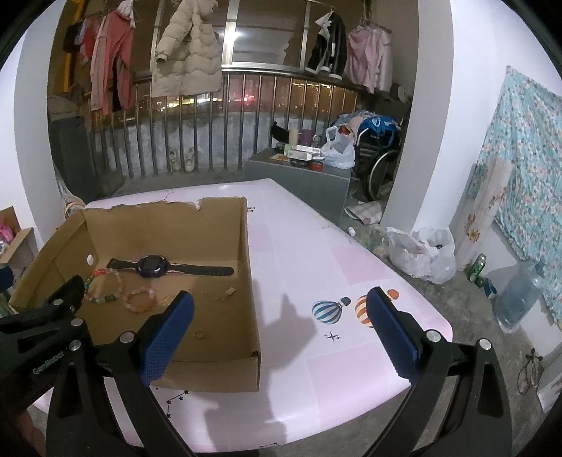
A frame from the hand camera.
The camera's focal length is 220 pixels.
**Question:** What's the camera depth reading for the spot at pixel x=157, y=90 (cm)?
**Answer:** roughly 103.5 centimetres

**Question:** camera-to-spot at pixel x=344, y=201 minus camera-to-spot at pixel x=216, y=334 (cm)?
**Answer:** roughly 78.7 centimetres

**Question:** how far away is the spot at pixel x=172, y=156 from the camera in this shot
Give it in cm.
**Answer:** roughly 182.3 centimetres

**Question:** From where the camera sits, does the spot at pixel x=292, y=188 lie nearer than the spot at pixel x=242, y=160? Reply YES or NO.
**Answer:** YES

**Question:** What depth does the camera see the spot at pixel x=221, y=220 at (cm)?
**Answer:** roughly 29.9 centimetres

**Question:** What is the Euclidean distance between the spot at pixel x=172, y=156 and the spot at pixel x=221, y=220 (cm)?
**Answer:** roughly 193.6 centimetres

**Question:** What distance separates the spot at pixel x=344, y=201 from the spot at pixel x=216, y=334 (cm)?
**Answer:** roughly 92.3 centimetres

